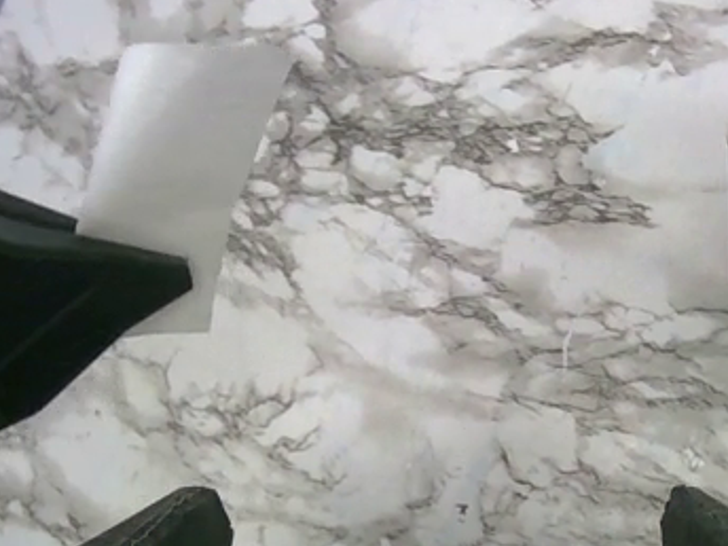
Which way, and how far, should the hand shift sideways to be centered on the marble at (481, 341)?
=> For the marble at (481, 341): 1.2 cm right.
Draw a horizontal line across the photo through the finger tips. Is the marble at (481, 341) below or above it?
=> In the photo, the marble at (481, 341) is above the finger tips.
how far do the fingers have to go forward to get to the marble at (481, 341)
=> Estimated 22.1 cm.
